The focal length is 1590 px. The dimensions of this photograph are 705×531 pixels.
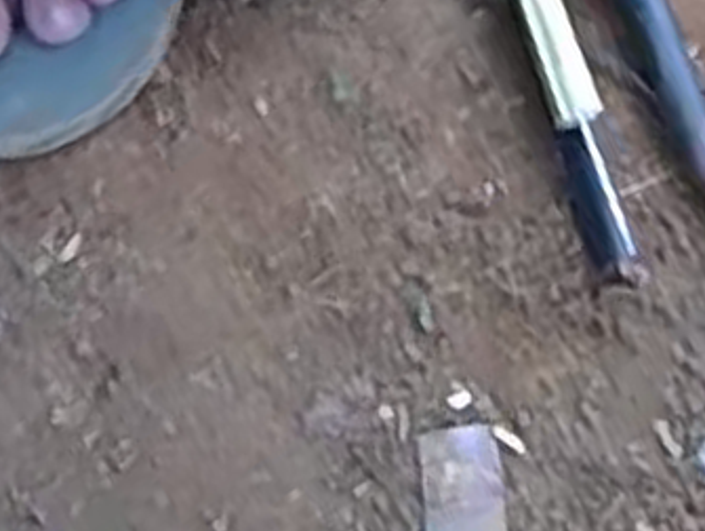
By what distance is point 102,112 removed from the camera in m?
0.547

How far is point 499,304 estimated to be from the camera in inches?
21.33

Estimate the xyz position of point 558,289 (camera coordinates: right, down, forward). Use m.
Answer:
(0.071, 0.008, 0.541)

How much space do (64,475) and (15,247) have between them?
81 millimetres

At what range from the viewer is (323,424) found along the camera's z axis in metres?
0.531

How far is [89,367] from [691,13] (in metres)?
0.249

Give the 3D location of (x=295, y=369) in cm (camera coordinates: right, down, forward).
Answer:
(-1.9, 3.5, 53.4)

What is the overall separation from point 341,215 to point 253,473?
93mm

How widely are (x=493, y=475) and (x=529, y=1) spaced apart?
161 mm

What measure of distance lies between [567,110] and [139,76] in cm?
14.9

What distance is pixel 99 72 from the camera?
1.793 ft

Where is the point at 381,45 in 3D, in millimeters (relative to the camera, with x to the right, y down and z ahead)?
(11, -78, 562)

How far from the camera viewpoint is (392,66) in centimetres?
55.9

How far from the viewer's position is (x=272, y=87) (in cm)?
55.6

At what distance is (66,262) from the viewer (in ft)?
1.787

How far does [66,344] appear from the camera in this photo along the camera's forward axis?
21.20 inches

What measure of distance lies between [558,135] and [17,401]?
205 millimetres

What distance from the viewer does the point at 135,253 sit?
1.783 ft
